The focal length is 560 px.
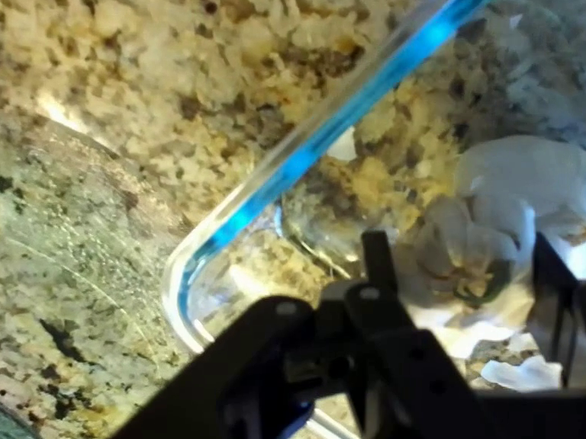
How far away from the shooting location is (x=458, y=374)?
90 millimetres

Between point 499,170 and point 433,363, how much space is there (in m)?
0.095

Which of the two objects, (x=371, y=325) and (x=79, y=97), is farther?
(x=79, y=97)

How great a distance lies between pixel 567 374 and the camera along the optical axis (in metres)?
0.125

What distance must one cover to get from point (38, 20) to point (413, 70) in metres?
0.126

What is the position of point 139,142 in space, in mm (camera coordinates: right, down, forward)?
(-56, -28, 214)

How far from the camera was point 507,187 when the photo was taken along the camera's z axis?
16.6 centimetres

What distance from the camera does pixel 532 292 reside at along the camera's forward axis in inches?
5.69

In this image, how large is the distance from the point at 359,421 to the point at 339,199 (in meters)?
0.113

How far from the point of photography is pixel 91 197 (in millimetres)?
226

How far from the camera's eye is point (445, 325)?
0.143m

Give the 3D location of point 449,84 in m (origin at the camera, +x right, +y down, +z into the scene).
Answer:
(0.055, -0.048, 0.194)

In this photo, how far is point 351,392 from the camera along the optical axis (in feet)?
0.405

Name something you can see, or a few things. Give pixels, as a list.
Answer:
- glass bowl [301, 161]

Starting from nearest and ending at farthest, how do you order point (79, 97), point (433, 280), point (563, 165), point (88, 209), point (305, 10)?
point (433, 280) < point (563, 165) < point (305, 10) < point (79, 97) < point (88, 209)

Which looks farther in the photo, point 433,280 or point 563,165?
point 563,165

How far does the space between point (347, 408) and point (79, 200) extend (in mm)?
155

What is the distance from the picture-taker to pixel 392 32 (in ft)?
0.613
